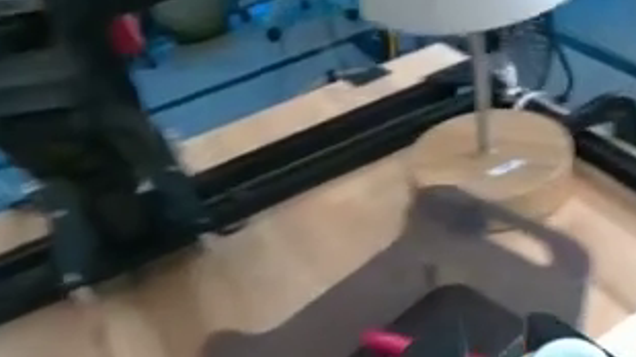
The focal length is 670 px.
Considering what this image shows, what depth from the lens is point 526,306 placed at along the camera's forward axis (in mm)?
420

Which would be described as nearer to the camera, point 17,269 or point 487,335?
point 487,335

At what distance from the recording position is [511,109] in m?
0.623

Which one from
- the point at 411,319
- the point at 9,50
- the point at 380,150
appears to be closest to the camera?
the point at 9,50

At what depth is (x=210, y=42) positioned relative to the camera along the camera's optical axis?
134.96 inches

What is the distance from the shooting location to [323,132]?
0.676 metres

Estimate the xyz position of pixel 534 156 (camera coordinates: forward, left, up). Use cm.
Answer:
(52.3, -17.6, 1.8)

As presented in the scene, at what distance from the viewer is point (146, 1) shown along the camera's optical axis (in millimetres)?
880

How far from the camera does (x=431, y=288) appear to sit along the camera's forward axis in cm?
47.2

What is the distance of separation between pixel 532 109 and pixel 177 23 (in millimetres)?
2994

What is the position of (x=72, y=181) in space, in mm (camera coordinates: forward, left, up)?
(551, 183, -4)

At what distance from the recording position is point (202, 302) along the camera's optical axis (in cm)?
53.2

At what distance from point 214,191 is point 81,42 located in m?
0.254

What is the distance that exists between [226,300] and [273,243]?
0.224ft

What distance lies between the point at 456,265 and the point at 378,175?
0.568 feet

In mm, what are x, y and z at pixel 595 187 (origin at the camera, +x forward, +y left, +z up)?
(520, -228, -7)

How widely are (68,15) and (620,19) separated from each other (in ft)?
9.061

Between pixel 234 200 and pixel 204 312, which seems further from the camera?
pixel 234 200

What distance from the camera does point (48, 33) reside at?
37.2 cm

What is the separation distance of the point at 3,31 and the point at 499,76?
1.463ft

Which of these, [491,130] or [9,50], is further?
[491,130]

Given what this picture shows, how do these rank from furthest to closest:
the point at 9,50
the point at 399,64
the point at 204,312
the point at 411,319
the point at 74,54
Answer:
the point at 399,64 > the point at 204,312 > the point at 411,319 > the point at 74,54 > the point at 9,50

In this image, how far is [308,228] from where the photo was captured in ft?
1.886
